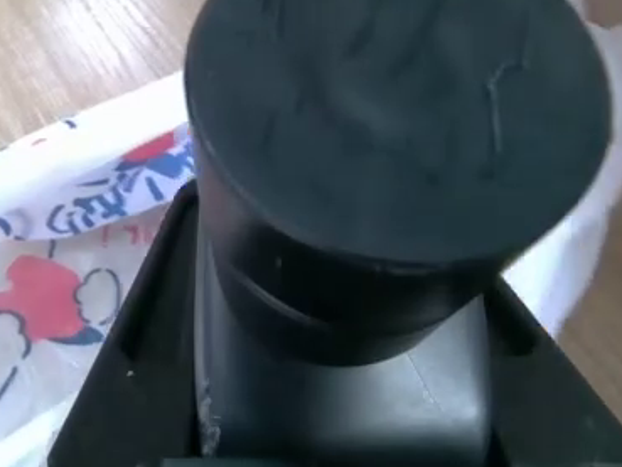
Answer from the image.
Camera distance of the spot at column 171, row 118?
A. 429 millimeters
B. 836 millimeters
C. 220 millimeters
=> C.
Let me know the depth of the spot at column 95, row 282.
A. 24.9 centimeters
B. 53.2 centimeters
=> A.
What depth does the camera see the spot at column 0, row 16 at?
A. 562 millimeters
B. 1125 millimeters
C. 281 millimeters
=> C.
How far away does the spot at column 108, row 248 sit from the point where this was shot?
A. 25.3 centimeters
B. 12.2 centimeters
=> A.
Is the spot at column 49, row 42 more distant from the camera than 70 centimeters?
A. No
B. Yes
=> A.
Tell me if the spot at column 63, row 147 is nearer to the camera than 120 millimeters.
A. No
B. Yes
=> A.
